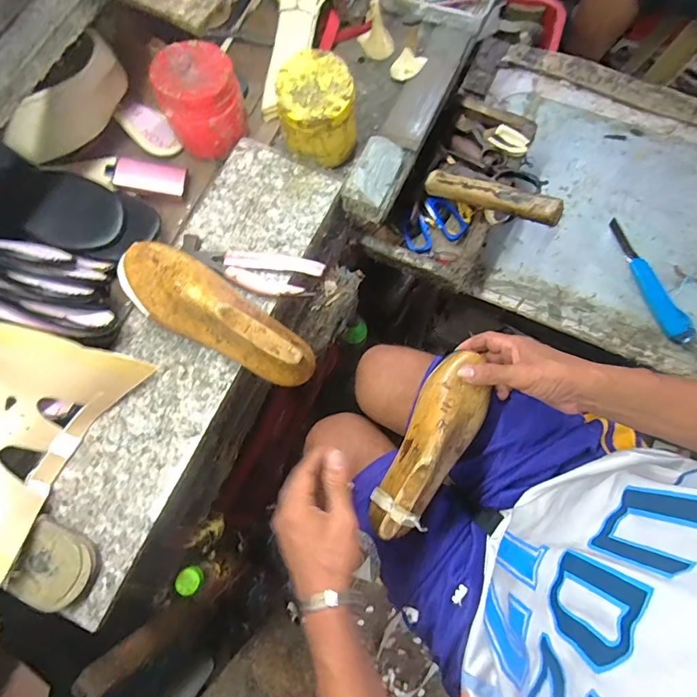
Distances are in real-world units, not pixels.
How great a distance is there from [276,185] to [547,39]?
1.049m

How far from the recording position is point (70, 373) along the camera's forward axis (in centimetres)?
46.4

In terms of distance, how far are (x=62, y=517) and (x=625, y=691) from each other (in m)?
0.517

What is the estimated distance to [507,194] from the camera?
60.9cm

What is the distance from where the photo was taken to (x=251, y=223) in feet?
1.841

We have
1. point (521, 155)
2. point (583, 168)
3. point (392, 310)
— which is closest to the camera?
point (521, 155)

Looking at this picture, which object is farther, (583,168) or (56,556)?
(583,168)

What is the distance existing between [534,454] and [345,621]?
30.0cm

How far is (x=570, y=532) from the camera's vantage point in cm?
39.8

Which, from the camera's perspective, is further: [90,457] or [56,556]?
[90,457]

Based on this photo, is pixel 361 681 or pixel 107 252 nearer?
pixel 361 681

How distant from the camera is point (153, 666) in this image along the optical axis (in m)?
0.889

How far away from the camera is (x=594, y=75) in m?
0.802

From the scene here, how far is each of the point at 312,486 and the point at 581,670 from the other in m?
0.267

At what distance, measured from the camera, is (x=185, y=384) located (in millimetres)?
512

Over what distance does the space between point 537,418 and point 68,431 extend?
0.544 meters

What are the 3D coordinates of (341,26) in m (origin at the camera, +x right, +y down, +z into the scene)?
(-0.010, -0.472, 0.677)

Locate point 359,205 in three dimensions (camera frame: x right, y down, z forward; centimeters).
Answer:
(1.5, -18.1, 57.6)

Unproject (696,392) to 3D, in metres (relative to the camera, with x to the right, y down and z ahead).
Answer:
(0.342, 0.044, 0.429)

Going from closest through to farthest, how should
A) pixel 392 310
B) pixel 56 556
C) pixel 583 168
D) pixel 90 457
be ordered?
pixel 56 556
pixel 90 457
pixel 583 168
pixel 392 310

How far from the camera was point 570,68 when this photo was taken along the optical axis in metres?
0.804

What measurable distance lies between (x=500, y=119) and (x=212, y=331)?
547mm

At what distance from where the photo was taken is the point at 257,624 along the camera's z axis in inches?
38.56
